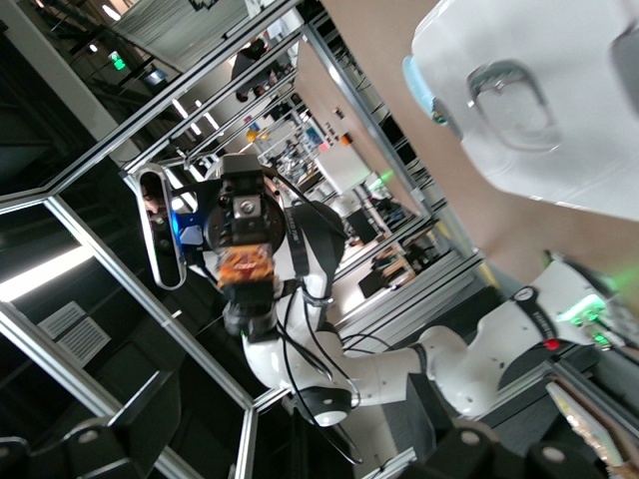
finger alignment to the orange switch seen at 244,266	0.055 m to the left / 0.018 m up
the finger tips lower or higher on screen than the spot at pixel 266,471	higher
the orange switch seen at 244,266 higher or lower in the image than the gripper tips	higher
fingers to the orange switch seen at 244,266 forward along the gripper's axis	0.174 m
